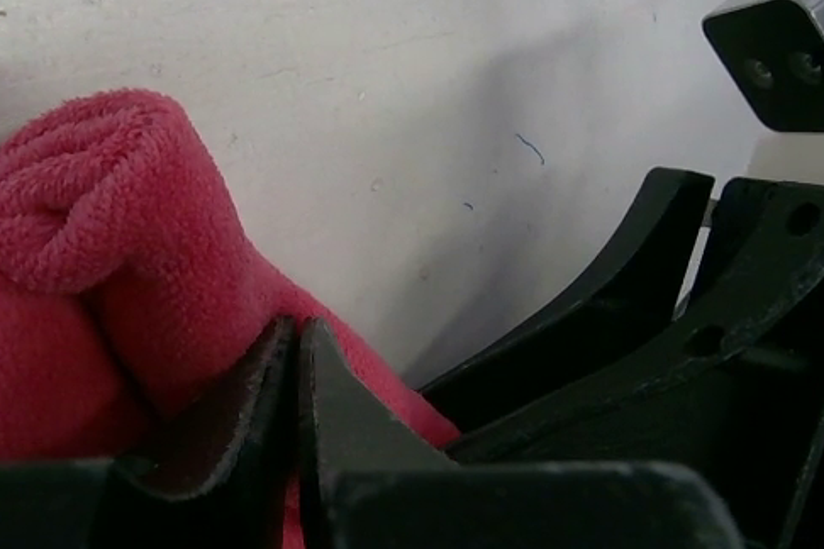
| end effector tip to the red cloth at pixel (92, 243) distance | 6 cm. |
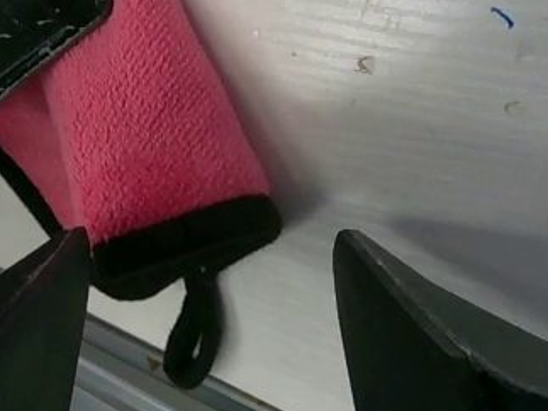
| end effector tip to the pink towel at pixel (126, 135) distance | 4 cm. |
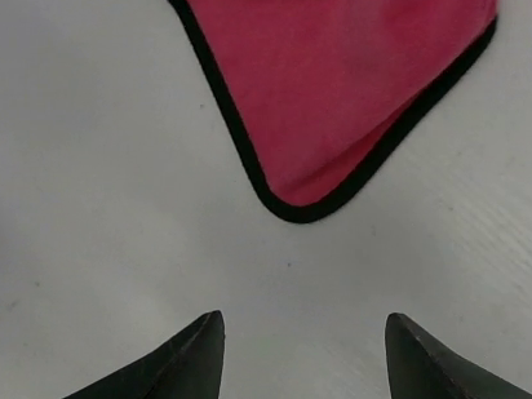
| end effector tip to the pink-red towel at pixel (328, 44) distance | 18 cm. |
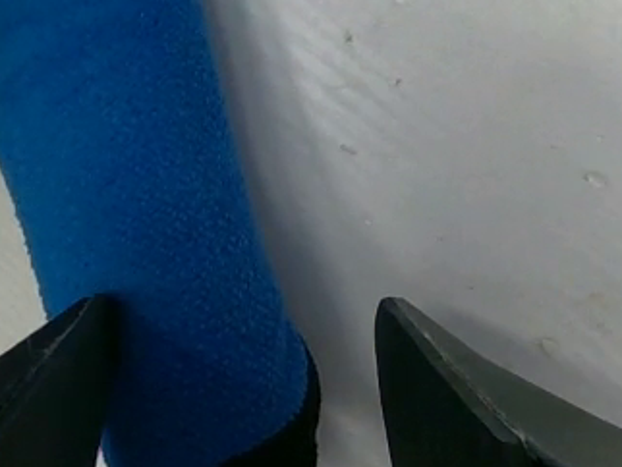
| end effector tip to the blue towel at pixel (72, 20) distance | 7 cm. |
